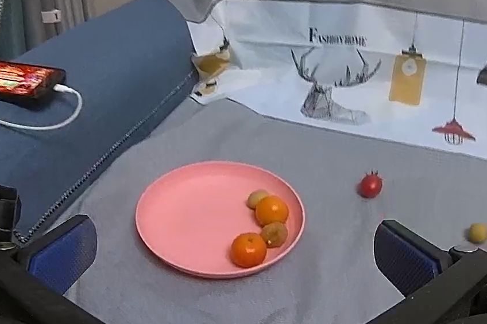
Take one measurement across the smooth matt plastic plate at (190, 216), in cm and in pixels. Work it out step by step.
Real size ~ 19.8 cm
Edges: (135, 219), (304, 219)
Size in the image = 304 - 135 = 169 px
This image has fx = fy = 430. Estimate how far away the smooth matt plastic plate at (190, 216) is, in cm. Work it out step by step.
Distance = focal length * real size / size in the image = 430 * 19.8 / 169 = 50.4 cm
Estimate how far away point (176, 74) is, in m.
0.767
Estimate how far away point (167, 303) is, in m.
0.406
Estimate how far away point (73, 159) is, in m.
0.507
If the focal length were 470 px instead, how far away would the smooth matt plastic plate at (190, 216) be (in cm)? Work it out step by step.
Distance = focal length * real size / size in the image = 470 * 19.8 / 169 = 55.1 cm
